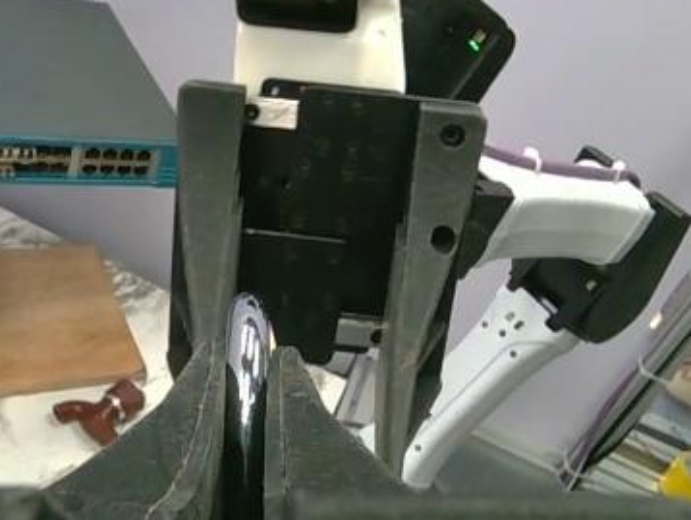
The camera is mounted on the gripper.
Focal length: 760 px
> What's the camera depth reading for point column 116, row 391?
Its depth is about 75.4 centimetres.
> How far does point column 302, row 120 lie from the point of view of this shot?
About 24.7 centimetres.
> What is the distance between point column 176, row 406 and point column 263, row 22, measured point to point?
That's roughly 17.9 centimetres.
> If you measured from the camera, would point column 624, row 304 or point column 352, row 447 be closer?
I'd say point column 352, row 447.
> Compare the depth of point column 41, row 372 and point column 176, row 406. Which is farther?
Point column 41, row 372, by depth.
